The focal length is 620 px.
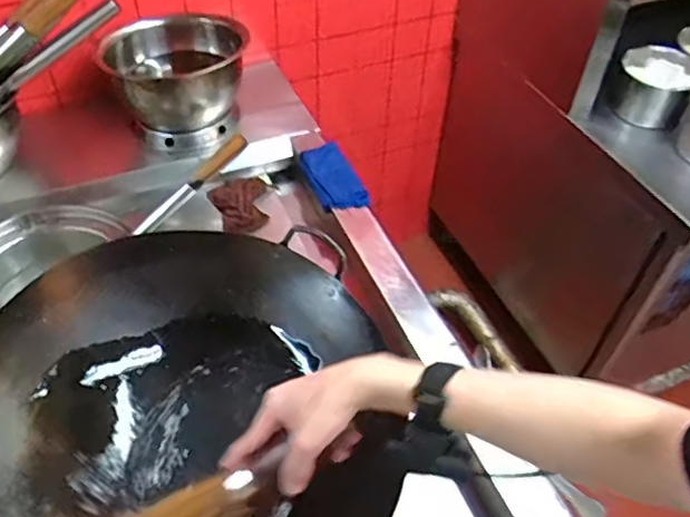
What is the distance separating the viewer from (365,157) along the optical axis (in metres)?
2.013

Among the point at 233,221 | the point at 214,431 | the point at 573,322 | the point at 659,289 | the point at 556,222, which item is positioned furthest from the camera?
the point at 573,322

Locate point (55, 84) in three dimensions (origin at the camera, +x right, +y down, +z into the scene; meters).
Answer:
(-0.631, -0.380, 1.303)

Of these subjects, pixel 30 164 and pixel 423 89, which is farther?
pixel 423 89

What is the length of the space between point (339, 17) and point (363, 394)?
125.3cm

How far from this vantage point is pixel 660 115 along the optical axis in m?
1.291

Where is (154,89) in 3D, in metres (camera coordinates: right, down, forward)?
(-0.359, -0.317, 1.138)

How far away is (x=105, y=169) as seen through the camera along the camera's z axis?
146.2 centimetres

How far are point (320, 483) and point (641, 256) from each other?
106.9 centimetres

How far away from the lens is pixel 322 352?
841 millimetres

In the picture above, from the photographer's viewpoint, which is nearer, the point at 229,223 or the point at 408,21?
the point at 229,223

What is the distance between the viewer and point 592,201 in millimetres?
1404

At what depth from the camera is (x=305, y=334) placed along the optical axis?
2.787 ft

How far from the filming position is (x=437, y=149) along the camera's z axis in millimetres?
2021

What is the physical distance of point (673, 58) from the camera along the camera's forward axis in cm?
137.0

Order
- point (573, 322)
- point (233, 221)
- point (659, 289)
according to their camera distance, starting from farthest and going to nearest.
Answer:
point (573, 322) → point (659, 289) → point (233, 221)

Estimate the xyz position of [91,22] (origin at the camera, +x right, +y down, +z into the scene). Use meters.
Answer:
(-0.450, -0.419, 1.064)

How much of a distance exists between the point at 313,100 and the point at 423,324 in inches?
39.51

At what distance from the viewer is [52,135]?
1.385 m

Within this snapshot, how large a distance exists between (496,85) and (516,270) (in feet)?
1.721

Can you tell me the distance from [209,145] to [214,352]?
572 millimetres

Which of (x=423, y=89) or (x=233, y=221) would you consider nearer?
(x=233, y=221)

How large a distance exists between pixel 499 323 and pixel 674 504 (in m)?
1.603
